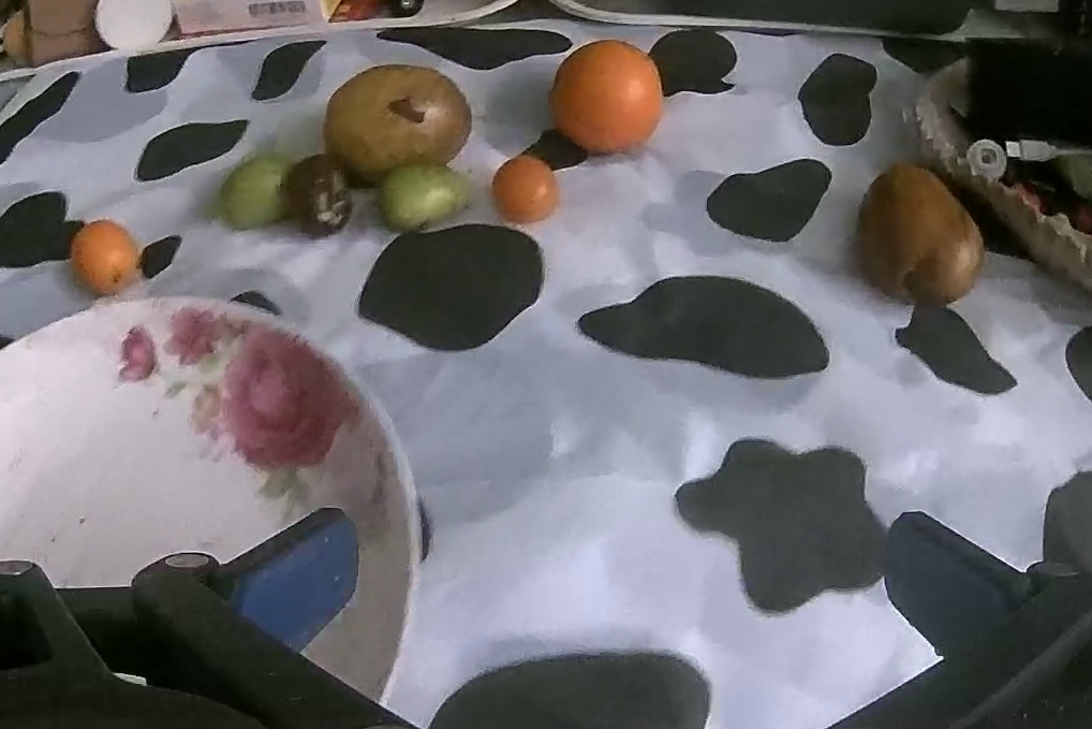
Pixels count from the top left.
Question: To touch the small orange fruit located at 607,97 and then the big brown-yellow fruit located at 393,116, should the gripper travel to the right or left?
Answer: left

Question: Which should a helper touch first if told to work through the objects from left to right in this photo, the small orange fruit located at 607,97 or the big brown-yellow fruit located at 393,116?
Answer: the big brown-yellow fruit

